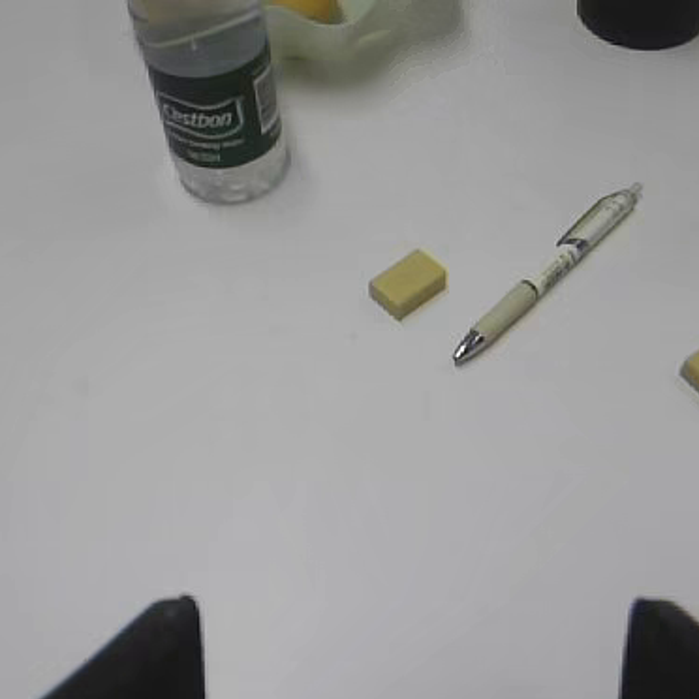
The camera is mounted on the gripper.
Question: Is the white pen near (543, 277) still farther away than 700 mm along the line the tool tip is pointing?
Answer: no

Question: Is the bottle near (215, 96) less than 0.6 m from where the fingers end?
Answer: yes

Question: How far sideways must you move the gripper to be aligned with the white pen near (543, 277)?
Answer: 69 mm right

